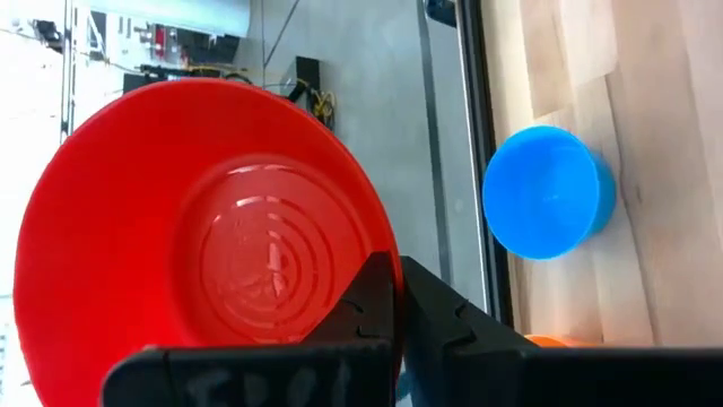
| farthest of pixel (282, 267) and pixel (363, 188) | Pixel (282, 267). |
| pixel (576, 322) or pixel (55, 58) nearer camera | Pixel (576, 322). |
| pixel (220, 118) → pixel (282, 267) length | 5.7cm. |
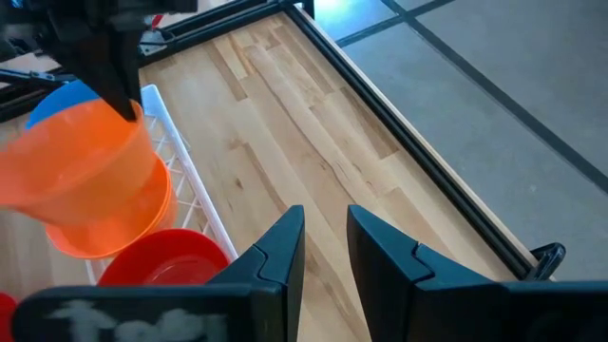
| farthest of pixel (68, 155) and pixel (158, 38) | Pixel (158, 38). |
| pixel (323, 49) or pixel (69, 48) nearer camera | Pixel (69, 48). |
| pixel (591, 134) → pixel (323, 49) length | 159.1cm. |
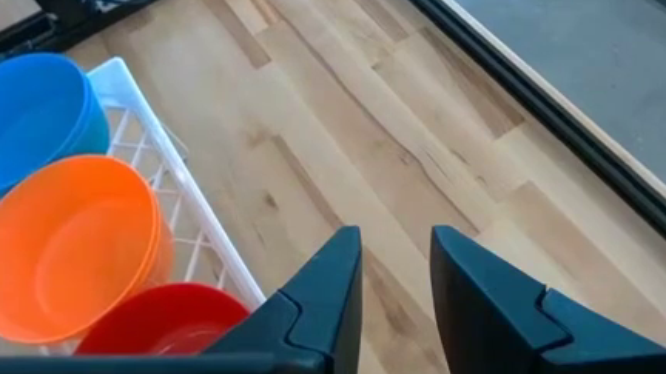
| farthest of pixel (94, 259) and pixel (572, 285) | Pixel (572, 285). |
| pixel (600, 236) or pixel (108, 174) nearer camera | Pixel (108, 174). |
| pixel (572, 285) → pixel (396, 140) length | 21.9cm. |
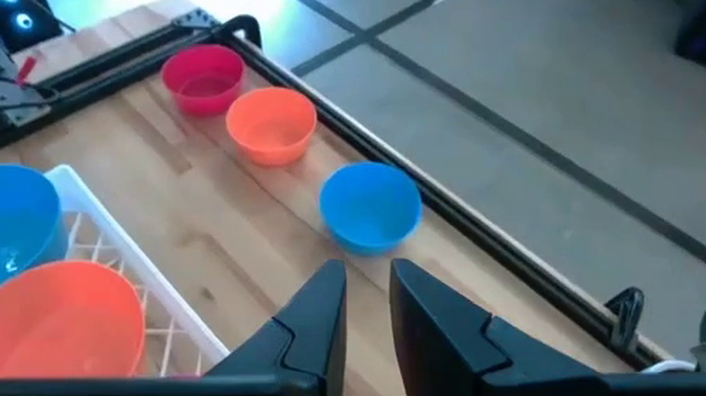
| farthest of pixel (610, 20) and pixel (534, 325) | Pixel (610, 20). |
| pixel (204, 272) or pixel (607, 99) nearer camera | Pixel (204, 272). |
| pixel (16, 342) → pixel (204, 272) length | 22.5cm. |
